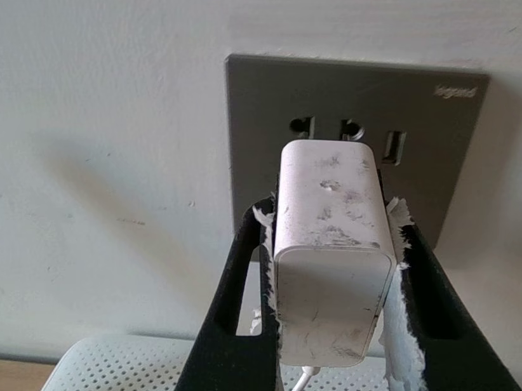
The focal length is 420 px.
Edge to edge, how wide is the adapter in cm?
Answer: 2.8
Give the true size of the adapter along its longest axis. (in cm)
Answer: 6.7
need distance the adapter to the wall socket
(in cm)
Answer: 8.5
